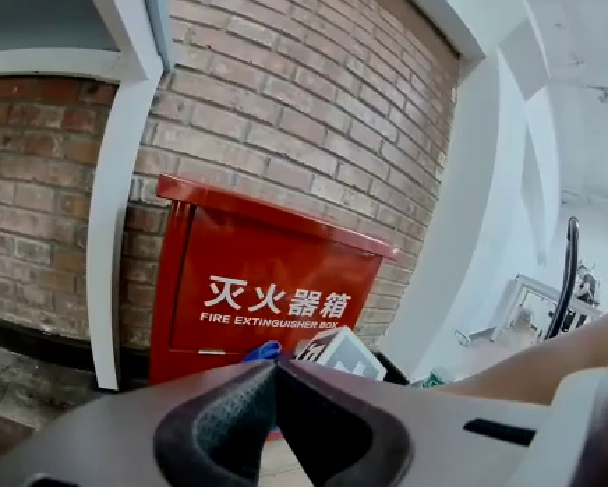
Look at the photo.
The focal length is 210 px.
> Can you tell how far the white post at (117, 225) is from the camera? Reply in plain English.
The range from the camera to the white post at (117, 225) is 28.9 cm.
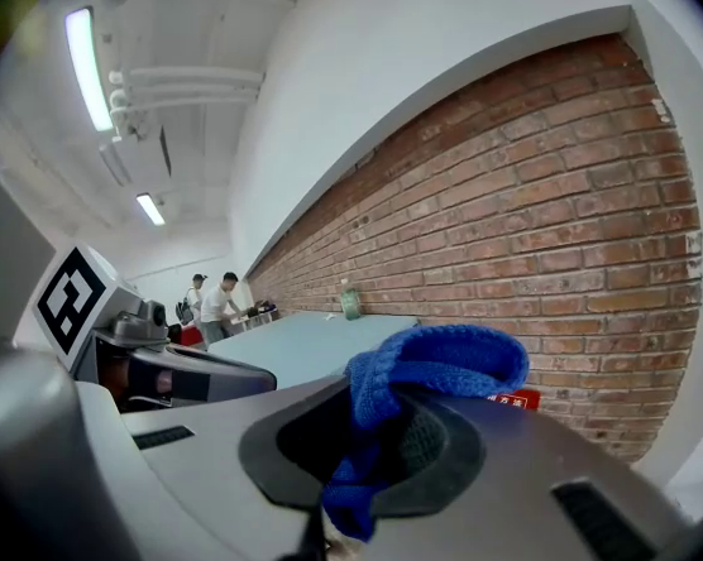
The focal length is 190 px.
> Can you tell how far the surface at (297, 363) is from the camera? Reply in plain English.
The range from the camera to the surface at (297, 363) is 61.2 cm.
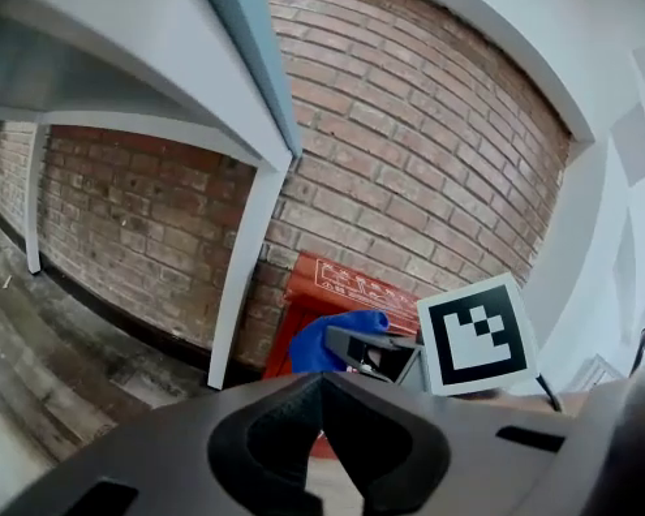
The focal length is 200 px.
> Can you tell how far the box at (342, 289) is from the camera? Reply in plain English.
The range from the camera to the box at (342, 289) is 33.1 cm.
